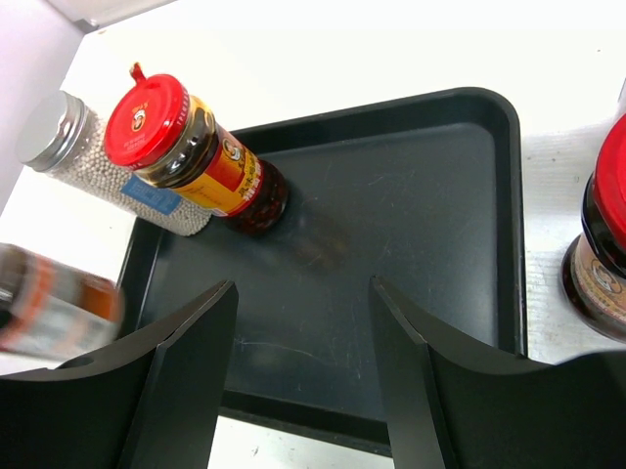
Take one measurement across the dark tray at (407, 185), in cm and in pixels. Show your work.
Real size ≈ 24.0 cm
Edge pixels: (316, 116), (329, 440)
Apparent size = √((329 − 316)² + (440 − 116)²) = 324 px
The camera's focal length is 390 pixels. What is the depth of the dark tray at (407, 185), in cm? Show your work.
Depth = focal length × real size ÷ apparent size = 390 × 24.0 ÷ 324 = 28.9 cm
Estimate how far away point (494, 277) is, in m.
0.239
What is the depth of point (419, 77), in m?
0.316
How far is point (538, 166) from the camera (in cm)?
25.0
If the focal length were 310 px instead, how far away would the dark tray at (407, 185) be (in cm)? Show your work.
Depth = focal length × real size ÷ apparent size = 310 × 24.0 ÷ 324 = 23.0 cm
